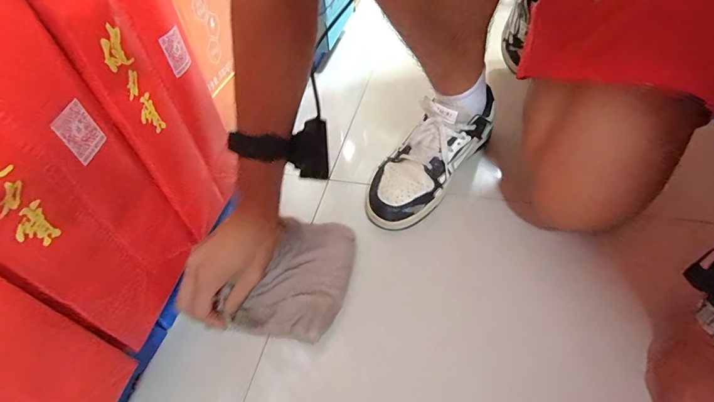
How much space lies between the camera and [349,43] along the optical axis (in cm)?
72.0

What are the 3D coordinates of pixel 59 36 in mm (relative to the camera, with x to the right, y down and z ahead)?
(-212, -117, 255)

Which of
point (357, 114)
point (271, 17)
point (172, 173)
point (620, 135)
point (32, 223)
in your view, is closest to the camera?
point (32, 223)

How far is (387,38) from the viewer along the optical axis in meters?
0.730

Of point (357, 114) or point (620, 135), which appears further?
point (357, 114)

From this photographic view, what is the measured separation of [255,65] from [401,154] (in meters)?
0.254

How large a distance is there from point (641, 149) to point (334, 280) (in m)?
0.389

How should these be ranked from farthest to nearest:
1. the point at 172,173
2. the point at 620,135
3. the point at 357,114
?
1. the point at 357,114
2. the point at 620,135
3. the point at 172,173

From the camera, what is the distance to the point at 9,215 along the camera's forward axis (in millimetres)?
233

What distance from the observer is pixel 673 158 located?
0.398 metres

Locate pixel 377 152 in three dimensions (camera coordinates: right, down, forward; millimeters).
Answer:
(37, -89, 652)

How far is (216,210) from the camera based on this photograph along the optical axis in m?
0.460

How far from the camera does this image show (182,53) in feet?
1.204

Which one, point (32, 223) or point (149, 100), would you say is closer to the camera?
point (32, 223)

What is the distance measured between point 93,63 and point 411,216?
0.380 meters

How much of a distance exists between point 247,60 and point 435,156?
0.918 ft

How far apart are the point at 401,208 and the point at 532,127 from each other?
0.202 meters

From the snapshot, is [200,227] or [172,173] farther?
[200,227]

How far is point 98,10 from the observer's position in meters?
0.272

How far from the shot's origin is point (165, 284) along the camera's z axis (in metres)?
0.392

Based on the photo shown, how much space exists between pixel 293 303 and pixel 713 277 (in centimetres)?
43.7

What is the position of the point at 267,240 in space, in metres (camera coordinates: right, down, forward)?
(-0.103, 0.046, 0.411)

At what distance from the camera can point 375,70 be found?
76.1cm
